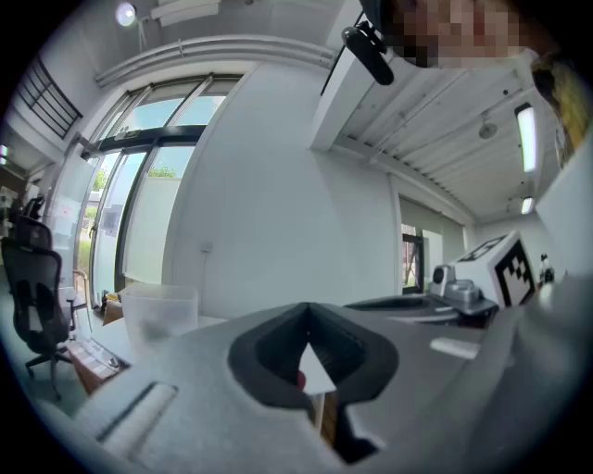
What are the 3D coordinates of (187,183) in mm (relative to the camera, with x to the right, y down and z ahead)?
(-1047, -476, 1041)

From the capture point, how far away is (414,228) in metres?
1.983

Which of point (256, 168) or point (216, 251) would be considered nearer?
point (216, 251)

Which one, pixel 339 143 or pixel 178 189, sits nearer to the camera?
pixel 178 189

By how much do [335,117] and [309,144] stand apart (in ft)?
1.493

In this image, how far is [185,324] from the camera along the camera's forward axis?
19.99 inches

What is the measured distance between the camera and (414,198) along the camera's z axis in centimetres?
194.9

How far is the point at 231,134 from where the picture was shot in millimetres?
1222

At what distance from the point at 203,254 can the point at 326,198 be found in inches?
48.76

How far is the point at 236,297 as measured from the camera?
1025 millimetres

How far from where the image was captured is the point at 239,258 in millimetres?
1084

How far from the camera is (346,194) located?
56.39 inches

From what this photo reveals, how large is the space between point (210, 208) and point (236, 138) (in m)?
0.819

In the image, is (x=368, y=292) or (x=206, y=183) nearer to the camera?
(x=206, y=183)

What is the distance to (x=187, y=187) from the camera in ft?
3.417

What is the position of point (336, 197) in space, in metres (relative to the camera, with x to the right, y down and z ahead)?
(0.372, -0.390, 1.396)

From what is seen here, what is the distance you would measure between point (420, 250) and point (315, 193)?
216.9cm
